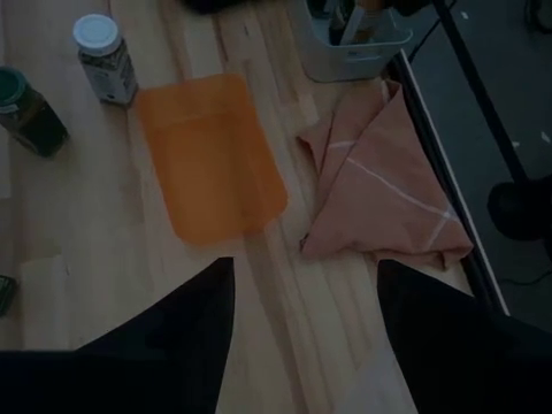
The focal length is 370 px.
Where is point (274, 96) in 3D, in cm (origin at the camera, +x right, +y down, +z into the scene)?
(-0.2, -15.5, 52.6)

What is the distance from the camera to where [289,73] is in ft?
1.78

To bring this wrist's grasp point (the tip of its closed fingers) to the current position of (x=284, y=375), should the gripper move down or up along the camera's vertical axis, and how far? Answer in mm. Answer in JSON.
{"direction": "down", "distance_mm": 167}

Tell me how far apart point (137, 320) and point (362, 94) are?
513 mm

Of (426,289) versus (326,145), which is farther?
(326,145)

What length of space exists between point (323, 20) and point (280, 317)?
45.0 centimetres

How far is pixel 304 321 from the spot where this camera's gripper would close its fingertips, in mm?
345

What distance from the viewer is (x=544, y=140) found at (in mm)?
1658

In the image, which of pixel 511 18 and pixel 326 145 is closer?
pixel 326 145

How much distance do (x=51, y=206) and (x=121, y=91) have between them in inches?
6.24

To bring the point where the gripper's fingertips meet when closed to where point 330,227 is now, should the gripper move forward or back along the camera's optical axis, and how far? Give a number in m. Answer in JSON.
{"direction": "forward", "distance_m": 0.327}

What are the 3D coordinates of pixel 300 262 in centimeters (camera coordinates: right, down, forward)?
(3.0, 6.8, 45.5)

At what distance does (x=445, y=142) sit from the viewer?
157.5 cm

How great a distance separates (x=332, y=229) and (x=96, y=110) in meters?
0.33

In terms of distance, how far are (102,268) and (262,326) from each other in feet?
0.62

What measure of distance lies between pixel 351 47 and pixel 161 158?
279 millimetres

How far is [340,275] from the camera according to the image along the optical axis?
0.46 metres

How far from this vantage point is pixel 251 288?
436 millimetres

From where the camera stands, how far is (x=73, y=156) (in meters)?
0.45

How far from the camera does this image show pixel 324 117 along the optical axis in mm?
523

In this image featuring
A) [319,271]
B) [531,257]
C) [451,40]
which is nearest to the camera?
[319,271]

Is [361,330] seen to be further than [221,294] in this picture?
Yes

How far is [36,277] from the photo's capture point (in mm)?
403

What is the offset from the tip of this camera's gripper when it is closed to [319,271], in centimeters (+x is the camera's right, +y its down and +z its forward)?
(4.1, 6.0, 34.7)

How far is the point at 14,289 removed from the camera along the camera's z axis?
1.283 feet

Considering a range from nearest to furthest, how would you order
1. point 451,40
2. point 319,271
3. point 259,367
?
point 259,367 < point 319,271 < point 451,40

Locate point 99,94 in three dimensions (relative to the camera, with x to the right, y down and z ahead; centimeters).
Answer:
(-21.9, -13.9, 46.3)
